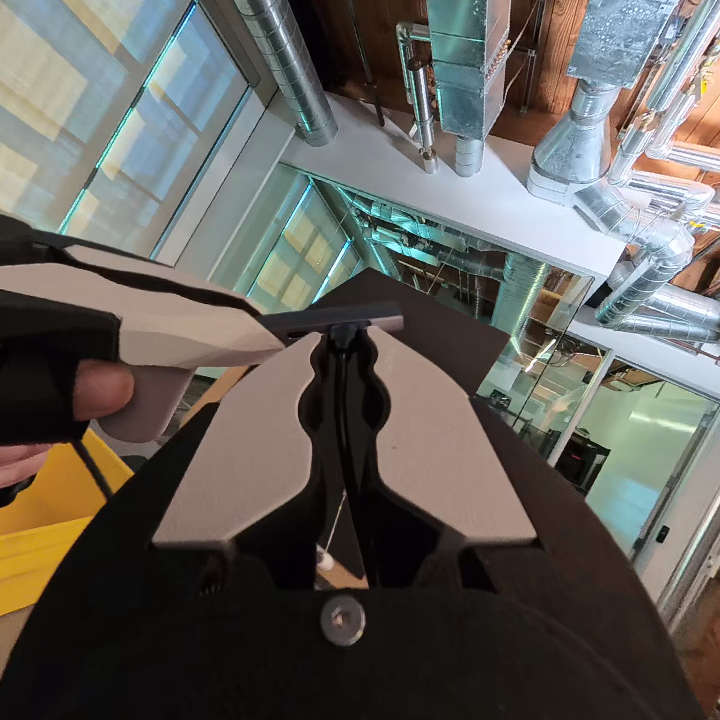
The point at (198, 529) sits 0.2 feet from the camera.
The direct distance between the point at (198, 529) and the point at (517, 565) works out to 0.2 feet.
The range from the camera to the point at (71, 5) is 7.0 feet.
From the look of it, the point at (656, 240) is 7.8 feet from the camera.
The point at (379, 422) appears at a camera distance of 0.3 feet.
